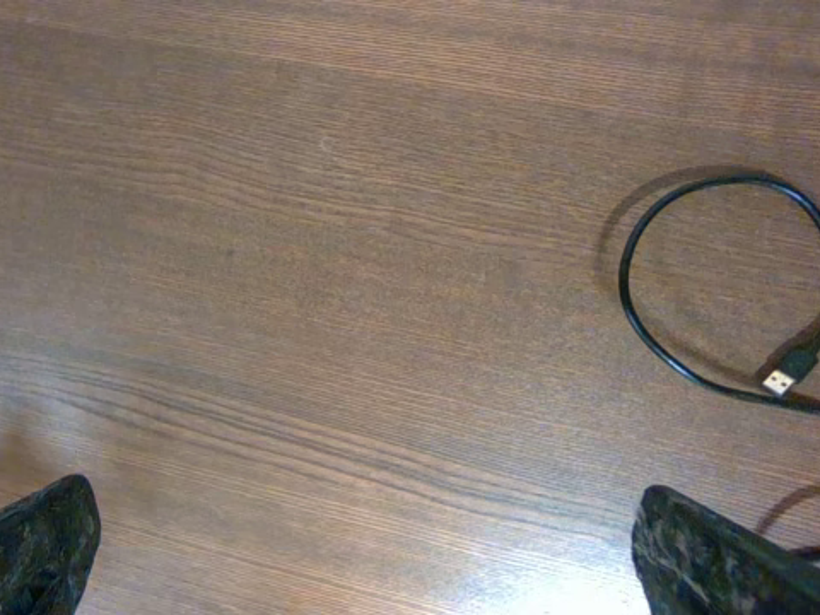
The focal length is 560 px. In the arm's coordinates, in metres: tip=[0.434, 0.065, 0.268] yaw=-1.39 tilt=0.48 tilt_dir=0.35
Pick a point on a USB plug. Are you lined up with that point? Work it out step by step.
USB plug: at (790, 366)
Where the gripper would land: (408, 376)
Gap right in the picture ~ 0.238 m
Gap up in the picture ~ 0.010 m
Picture right, in the arm's axes = (cos(yaw), sin(yaw)) = (cos(-1.39), sin(-1.39)) = (0.180, -0.984)
Picture up, in the arm's axes = (-sin(yaw), cos(yaw)) = (0.984, 0.180)
Move = gap right * picture right + gap up * picture up = 0.238 * (0.180, -0.984) + 0.010 * (0.984, 0.180) = (0.053, -0.232) m
Target = tip + move = (0.434, 0.065) + (0.053, -0.232) = (0.487, -0.167) m
Length of the move = sqrt(0.053**2 + (-0.232)**2) = 0.238 m
Lined up (within 0.02 m)? 0.238 >= 0.02, so no
